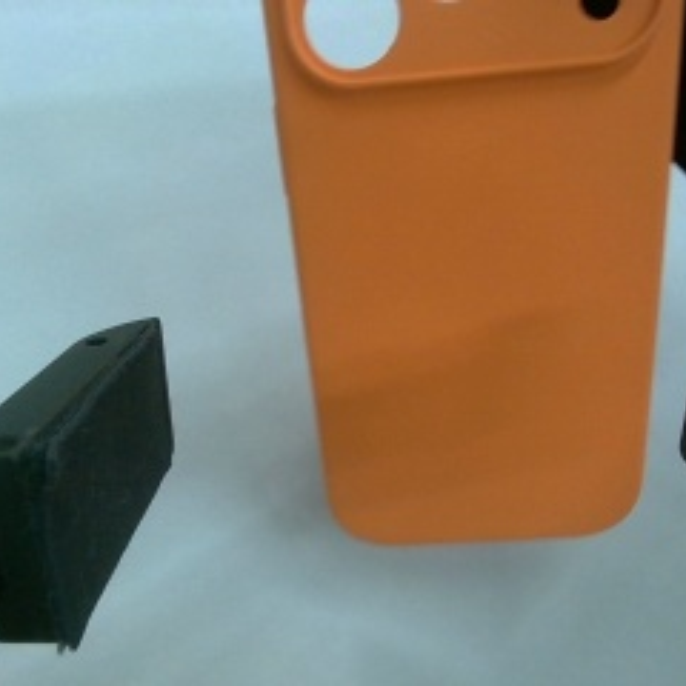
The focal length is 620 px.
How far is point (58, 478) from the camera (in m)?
0.064
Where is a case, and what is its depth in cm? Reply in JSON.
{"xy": [478, 287], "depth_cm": 12.7}
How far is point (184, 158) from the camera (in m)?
0.242
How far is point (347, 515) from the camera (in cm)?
14.7
